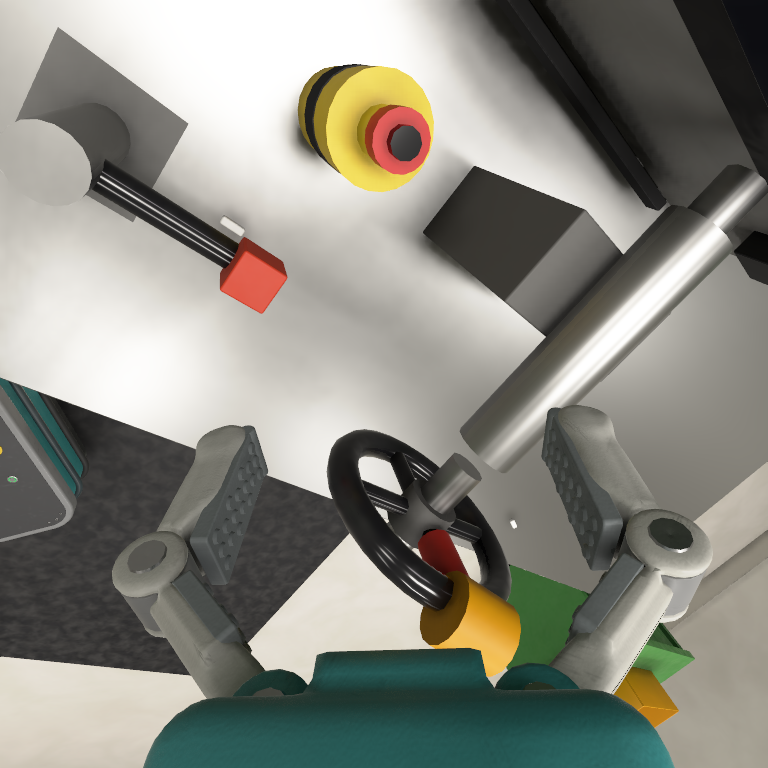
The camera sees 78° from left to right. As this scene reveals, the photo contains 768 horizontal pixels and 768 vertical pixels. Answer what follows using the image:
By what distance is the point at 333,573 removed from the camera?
2.130m

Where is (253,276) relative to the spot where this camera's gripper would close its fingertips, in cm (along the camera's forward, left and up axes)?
(21.4, 9.6, 8.9)

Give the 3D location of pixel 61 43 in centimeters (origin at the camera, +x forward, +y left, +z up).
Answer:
(33.9, 23.0, 24.2)

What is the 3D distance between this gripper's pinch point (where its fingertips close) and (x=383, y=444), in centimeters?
33.9

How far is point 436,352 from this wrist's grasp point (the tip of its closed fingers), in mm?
461

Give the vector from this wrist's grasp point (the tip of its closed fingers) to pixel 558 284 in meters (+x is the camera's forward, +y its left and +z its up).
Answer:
(0.228, -0.123, 0.086)

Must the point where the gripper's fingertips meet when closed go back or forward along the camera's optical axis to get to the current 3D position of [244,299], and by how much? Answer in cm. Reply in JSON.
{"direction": "forward", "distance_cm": 22.1}

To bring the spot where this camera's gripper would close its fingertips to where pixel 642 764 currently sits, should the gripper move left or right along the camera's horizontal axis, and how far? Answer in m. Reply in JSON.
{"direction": "right", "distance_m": 0.021}

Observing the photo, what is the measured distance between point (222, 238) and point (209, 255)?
0.050 ft

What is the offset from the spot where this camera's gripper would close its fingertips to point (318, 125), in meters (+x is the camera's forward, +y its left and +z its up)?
(0.193, 0.047, 0.183)

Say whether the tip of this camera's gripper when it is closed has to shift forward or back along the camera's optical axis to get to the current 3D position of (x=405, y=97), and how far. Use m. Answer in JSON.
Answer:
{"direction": "forward", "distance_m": 0.171}

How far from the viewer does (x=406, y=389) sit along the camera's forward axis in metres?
0.592

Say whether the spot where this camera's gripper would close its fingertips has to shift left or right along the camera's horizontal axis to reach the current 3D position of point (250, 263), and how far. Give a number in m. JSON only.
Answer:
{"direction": "left", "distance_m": 0.096}

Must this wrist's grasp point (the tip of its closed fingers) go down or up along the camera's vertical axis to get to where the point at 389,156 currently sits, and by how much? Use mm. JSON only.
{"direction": "up", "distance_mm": 140}

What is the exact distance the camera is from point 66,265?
0.416 metres

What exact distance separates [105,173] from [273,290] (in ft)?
0.402

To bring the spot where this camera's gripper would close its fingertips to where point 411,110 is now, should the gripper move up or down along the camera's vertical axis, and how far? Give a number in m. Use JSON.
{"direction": "up", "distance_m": 0.161}

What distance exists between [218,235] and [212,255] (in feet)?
0.048

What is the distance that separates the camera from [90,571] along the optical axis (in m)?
1.722

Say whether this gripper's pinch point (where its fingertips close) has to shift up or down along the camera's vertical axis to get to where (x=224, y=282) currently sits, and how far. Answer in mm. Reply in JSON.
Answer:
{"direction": "up", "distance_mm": 84}
